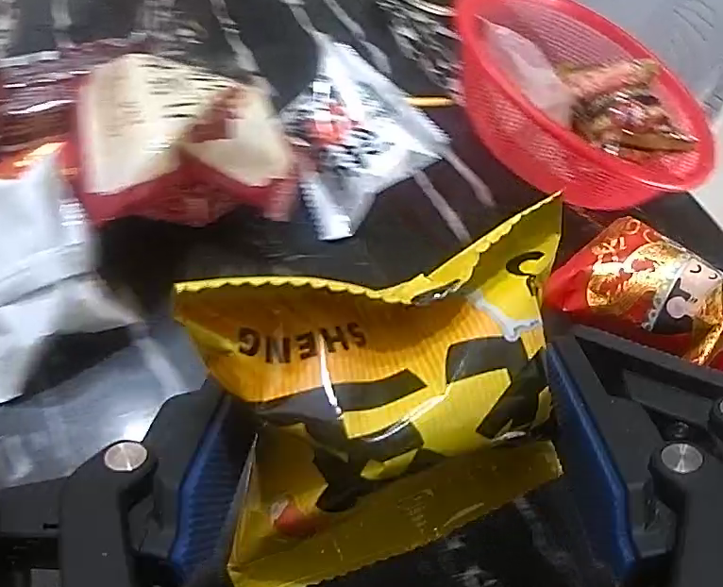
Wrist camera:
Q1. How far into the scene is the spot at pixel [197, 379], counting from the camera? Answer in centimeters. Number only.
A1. 19.8

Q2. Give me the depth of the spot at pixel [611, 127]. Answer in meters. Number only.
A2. 0.302

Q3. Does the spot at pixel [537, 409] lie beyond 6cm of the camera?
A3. Yep

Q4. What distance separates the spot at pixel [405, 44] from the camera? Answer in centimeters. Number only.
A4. 35.2

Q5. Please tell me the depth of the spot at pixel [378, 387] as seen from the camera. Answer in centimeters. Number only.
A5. 8.7

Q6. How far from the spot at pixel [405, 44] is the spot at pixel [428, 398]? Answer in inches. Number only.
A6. 12.6

